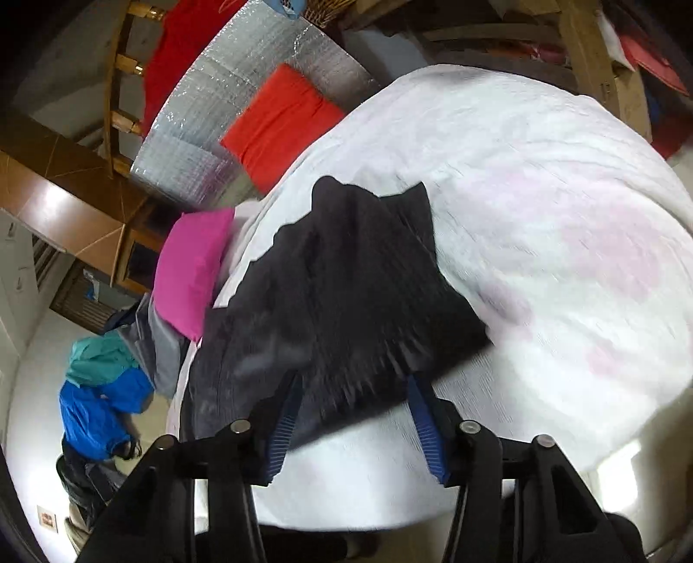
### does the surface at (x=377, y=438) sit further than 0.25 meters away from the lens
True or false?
false

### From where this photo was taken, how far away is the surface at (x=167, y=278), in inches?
Around 24.1 inches.

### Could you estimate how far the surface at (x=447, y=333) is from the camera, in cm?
Estimated at 13.3 centimeters.

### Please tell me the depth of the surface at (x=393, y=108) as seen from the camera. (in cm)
The camera is 39.0 centimeters from the surface at (x=393, y=108).

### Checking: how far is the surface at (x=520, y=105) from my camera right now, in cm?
Close to 18.0 centimeters.

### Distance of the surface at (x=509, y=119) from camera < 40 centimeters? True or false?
true

